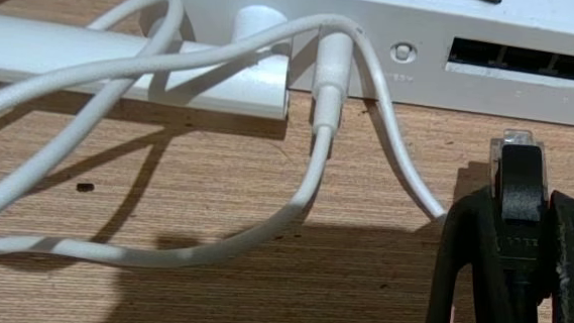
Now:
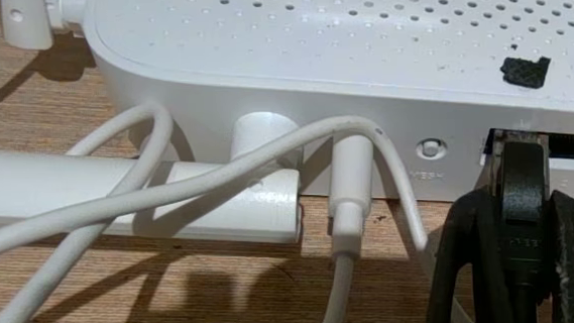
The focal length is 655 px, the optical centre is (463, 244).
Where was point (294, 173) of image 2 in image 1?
[285, 60]
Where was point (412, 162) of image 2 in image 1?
[386, 63]
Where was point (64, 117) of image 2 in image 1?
[82, 10]
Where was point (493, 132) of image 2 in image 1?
[456, 42]
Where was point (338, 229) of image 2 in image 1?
[320, 109]
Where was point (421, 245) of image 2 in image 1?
[391, 136]
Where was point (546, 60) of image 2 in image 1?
out of view
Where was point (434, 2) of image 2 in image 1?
out of view
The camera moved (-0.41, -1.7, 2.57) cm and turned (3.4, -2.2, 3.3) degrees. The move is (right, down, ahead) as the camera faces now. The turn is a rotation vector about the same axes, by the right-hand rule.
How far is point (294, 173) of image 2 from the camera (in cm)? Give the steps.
Match in image 1: (285, 60)
Lens distortion: small
With the camera's turn undone = (285, 60) rotated by (-3.4, 2.2, -3.3) degrees = (305, 112)
Disparity in y = 112 - 173 = -61 px
Pixels from centre = 112 - 244 = -132 px
Depth = (focal length * move down - pixels from centre * move ahead) / disparity = (655 * (-1.7) - (-132) * 2.57) / (-61) = (-1113.5 - (-339.24)) / (-61) = -774.26 / (-61) = 12.7 cm
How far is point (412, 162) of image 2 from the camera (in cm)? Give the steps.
Match in image 1: (386, 63)
Lens distortion: small
With the camera's turn undone = (386, 63) rotated by (-3.4, 2.2, -3.3) degrees = (403, 109)
Disparity in y = 109 - 162 = -53 px
Pixels from centre = 109 - 244 = -135 px
Depth = (focal length * move down - pixels from centre * move ahead) / disparity = (655 * (-1.7) - (-135) * 2.57) / (-53) = (-1113.5 - (-346.95)) / (-53) = -766.55 / (-53) = 14.5 cm
